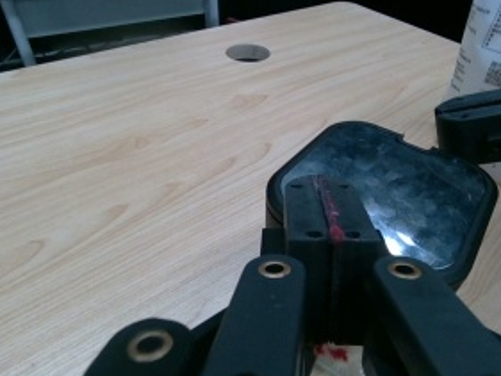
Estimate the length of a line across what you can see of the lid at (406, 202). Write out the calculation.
Real size: about 7.4 cm
Edges: (285, 163), (485, 229)
Size in the image = sqrt((485 - 285)^2 + (229 - 163)^2) = 211 px
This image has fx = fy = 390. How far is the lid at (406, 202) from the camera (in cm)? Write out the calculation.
Distance from the camera = focal length * real size / size in the image = 390 * 7.4 / 211 = 13.7 cm
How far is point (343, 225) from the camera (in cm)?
8.5
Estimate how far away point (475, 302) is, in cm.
20.9
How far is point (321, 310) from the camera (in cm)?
8.3
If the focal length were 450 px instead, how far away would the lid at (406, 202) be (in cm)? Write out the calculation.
Distance from the camera = focal length * real size / size in the image = 450 * 7.4 / 211 = 15.8 cm
